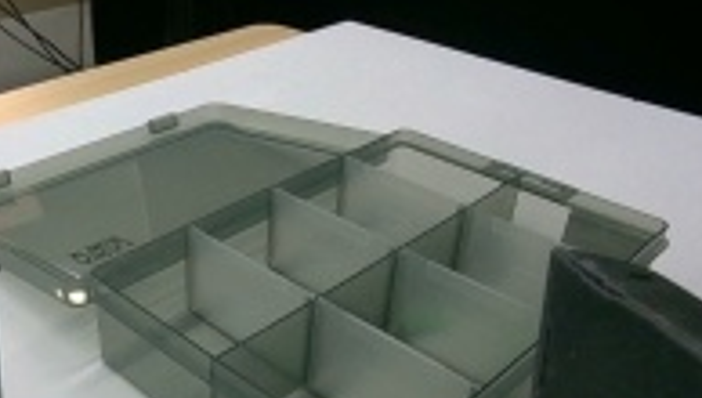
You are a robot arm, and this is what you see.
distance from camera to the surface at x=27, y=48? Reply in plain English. The camera is separated from the surface at x=27, y=48 by 2.091 meters.
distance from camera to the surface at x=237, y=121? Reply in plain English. The camera is separated from the surface at x=237, y=121 by 0.497 meters.
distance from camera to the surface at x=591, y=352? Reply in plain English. The camera is separated from the surface at x=591, y=352 by 0.099 meters.
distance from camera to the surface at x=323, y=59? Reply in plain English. The camera is separated from the surface at x=323, y=59 by 0.622 meters.
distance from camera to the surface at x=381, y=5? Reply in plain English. The camera is separated from the surface at x=381, y=5 by 1.121 meters.
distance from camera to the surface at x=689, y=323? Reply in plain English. The camera is separated from the surface at x=689, y=323 by 0.088 meters.
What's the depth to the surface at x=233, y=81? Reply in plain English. Looking through the camera, the surface at x=233, y=81 is about 0.561 meters away.
